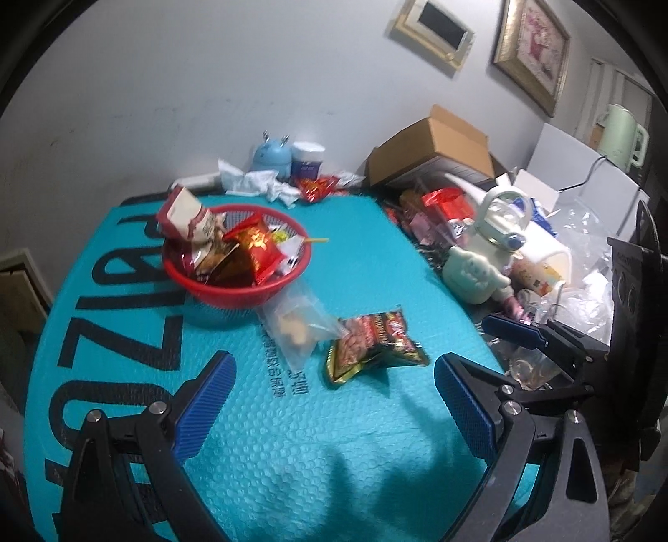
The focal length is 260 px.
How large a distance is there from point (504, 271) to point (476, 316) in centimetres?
9.1

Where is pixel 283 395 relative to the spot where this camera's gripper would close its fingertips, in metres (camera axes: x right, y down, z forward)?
(-0.046, 0.071, 0.090)

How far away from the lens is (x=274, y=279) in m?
0.257

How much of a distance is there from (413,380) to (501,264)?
0.688 ft

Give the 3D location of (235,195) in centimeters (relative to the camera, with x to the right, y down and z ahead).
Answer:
(-19.4, -17.2, 46.7)

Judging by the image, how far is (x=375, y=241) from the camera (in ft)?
1.423

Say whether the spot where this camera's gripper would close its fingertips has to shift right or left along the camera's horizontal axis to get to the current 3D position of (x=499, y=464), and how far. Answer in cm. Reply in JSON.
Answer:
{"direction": "right", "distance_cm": 4.3}

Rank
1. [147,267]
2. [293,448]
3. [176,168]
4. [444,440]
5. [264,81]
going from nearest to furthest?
1. [293,448]
2. [444,440]
3. [147,267]
4. [264,81]
5. [176,168]

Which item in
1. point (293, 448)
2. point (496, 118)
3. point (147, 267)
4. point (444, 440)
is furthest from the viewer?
point (496, 118)

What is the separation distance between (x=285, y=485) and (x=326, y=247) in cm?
32.9

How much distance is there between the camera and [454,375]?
0.092 metres

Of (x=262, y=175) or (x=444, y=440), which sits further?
(x=262, y=175)

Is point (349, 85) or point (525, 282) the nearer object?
point (525, 282)

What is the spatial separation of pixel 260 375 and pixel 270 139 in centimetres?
49.5

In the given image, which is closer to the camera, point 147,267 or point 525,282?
point 147,267

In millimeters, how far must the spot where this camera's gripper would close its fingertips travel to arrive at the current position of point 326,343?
146

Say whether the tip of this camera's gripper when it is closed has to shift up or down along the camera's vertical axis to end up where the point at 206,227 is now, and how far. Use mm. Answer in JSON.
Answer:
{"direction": "up", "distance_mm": 94}

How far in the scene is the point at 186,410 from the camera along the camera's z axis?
0.067m

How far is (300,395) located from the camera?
224 mm

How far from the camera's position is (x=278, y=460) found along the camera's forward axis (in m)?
0.173

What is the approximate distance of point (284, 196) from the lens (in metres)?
0.462

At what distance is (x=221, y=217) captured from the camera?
0.963ft

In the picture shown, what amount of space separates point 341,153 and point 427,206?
0.846 ft

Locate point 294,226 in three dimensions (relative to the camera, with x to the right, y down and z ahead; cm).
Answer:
(-5.1, -7.3, 33.0)

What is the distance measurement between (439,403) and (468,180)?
522 mm

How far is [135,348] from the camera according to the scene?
20.7 cm

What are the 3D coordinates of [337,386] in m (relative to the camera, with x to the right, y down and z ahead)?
(0.005, 0.103, 0.238)
